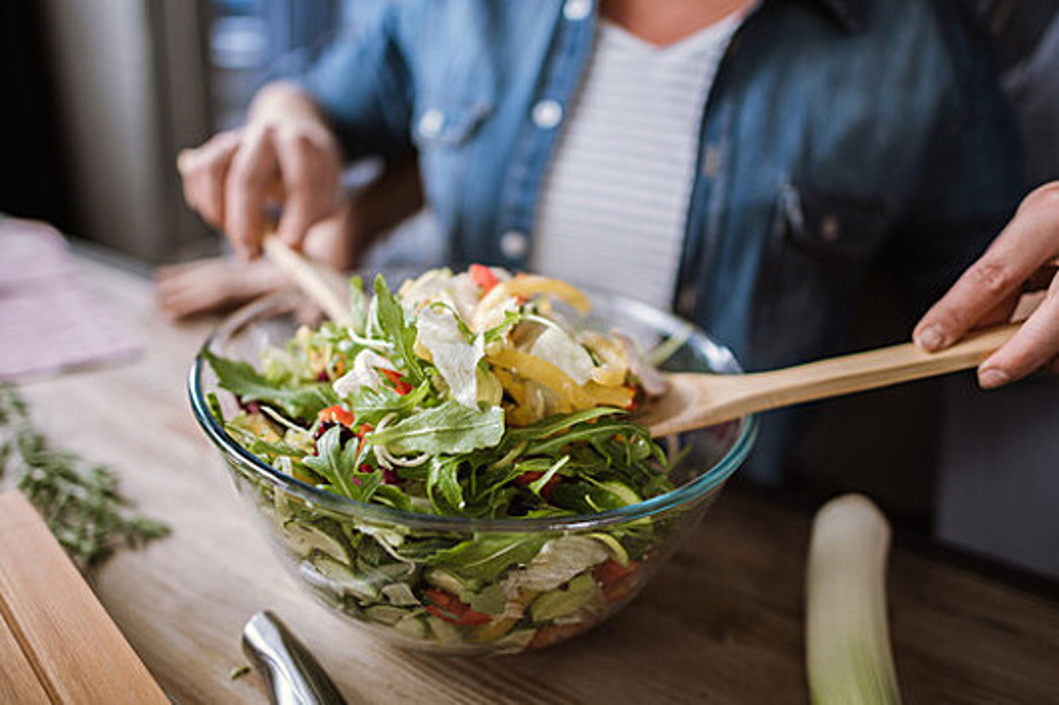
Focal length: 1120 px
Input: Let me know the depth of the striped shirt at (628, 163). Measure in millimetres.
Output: 842 millimetres
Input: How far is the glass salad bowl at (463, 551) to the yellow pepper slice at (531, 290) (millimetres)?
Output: 152 millimetres
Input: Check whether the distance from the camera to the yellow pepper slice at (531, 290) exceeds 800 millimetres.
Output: no
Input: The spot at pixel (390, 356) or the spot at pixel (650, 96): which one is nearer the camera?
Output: the spot at pixel (390, 356)
